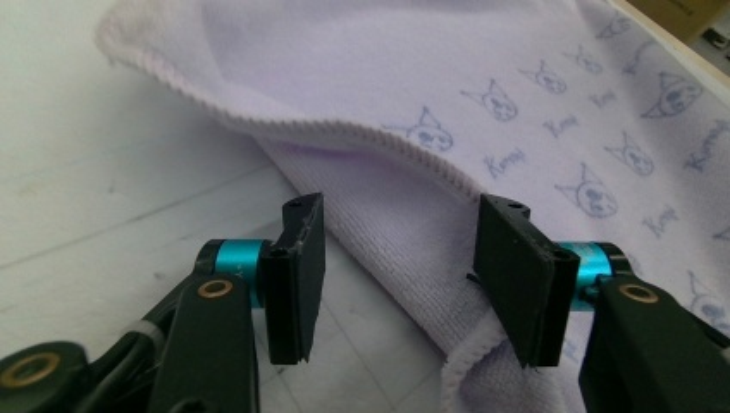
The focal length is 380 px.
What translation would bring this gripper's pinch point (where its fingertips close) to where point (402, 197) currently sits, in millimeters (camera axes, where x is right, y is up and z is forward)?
(2, 10, 1)

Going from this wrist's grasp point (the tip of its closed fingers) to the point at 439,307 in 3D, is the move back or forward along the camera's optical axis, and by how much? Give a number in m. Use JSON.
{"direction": "back", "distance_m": 0.021}

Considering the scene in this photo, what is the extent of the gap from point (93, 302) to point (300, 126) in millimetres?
66

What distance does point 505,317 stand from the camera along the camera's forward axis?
0.268 ft

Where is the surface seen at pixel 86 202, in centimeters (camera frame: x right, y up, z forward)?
(-7.6, 0.1, 10.1)

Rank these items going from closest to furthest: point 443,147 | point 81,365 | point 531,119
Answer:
point 81,365, point 443,147, point 531,119

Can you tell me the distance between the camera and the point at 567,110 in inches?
7.65

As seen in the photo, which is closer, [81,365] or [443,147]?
[81,365]

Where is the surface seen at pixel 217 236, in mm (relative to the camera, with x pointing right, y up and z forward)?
(-42, -9, 107)

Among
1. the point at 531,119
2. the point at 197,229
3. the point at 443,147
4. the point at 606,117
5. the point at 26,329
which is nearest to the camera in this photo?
the point at 26,329

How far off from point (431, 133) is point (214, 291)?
111mm

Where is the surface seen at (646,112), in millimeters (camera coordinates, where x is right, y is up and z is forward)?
(158, 53, 208)

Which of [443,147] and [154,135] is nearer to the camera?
[154,135]

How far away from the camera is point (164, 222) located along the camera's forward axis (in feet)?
0.34

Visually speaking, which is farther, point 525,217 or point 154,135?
point 154,135

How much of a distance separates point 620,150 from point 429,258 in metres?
0.15

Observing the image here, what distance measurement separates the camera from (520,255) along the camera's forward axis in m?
0.08

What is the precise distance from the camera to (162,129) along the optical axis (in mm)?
120

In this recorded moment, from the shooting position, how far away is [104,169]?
10.7 centimetres

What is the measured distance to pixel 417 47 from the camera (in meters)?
0.18

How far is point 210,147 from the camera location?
0.394ft

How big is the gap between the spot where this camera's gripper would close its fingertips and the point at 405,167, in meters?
0.02

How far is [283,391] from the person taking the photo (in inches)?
3.57

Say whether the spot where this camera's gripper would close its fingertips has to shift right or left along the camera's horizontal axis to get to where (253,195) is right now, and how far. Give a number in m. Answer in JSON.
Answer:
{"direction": "left", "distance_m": 0.043}

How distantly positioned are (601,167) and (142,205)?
0.630 feet

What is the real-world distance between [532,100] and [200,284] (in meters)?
0.18

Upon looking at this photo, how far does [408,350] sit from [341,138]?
5.9 cm
